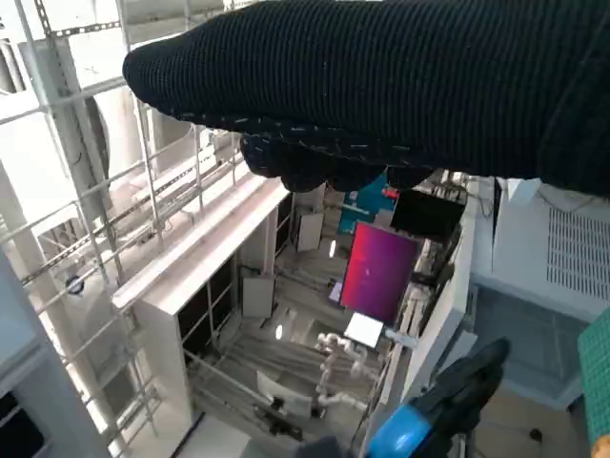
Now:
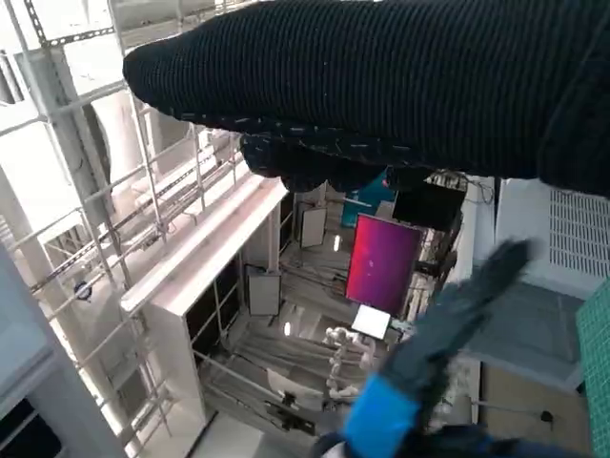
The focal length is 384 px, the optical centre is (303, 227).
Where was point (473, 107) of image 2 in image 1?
on the gripper
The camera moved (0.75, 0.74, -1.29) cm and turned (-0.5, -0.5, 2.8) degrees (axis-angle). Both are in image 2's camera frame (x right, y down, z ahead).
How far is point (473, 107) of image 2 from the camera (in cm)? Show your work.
In image 1: it moves with the camera, so can't triangulate
Estimated depth: about 5.5 cm
